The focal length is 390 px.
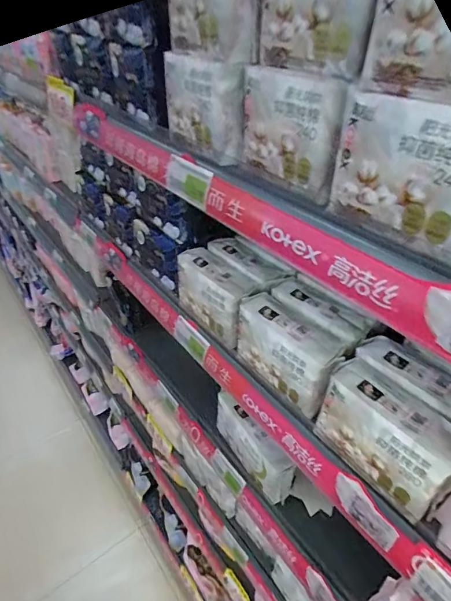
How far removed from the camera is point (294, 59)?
0.970 feet

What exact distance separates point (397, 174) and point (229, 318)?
294 mm

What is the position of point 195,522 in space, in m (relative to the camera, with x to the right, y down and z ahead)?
(-0.079, 0.588, 1.028)

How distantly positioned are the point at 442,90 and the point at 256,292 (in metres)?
0.310

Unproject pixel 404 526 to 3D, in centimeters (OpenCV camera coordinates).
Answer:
(16.4, 20.7, 35.6)

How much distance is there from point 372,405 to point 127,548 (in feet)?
4.273

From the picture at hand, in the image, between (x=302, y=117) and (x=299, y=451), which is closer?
(x=302, y=117)

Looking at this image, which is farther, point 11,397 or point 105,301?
point 11,397

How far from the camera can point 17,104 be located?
0.929m

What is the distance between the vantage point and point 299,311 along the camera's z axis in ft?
1.507

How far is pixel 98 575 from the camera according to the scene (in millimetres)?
1302

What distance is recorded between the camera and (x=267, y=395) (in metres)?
0.478

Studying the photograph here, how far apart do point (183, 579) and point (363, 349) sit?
111.6 centimetres

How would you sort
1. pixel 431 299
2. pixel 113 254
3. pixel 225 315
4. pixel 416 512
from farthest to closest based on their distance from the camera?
pixel 113 254, pixel 225 315, pixel 416 512, pixel 431 299

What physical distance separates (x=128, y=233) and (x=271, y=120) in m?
0.398

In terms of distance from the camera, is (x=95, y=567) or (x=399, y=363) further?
(x=95, y=567)

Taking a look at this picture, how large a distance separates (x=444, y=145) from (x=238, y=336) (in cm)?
33.0

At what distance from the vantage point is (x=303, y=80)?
0.285 m

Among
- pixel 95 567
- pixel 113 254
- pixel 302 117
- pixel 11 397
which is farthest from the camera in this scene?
pixel 11 397

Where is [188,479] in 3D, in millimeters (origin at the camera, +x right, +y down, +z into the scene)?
(-89, 435, 941)

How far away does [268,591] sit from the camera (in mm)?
744

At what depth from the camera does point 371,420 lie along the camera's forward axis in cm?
35.3

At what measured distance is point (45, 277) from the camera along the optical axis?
4.802 ft
